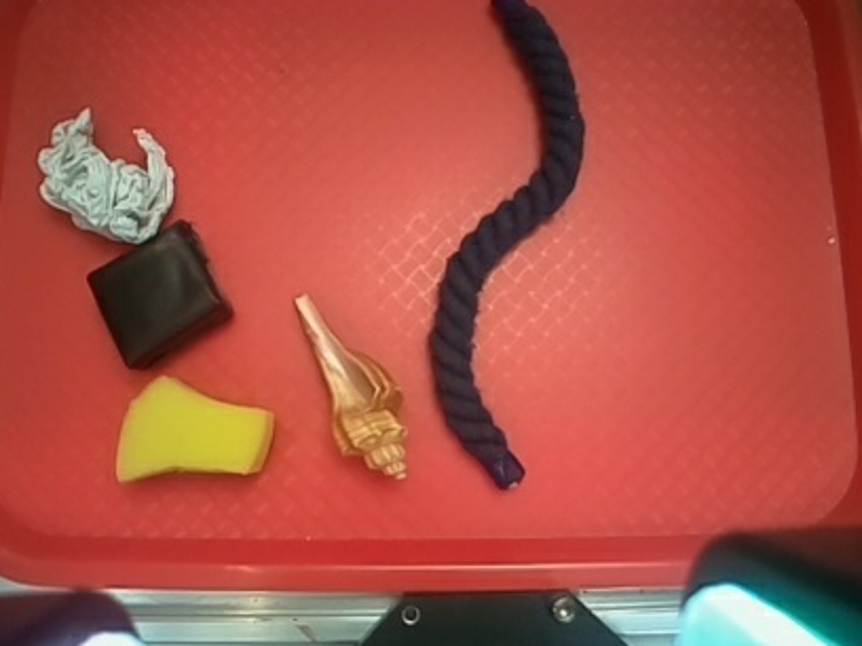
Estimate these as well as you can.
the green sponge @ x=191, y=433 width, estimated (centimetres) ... 3
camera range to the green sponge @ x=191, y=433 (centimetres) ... 26
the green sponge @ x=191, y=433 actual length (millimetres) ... 58
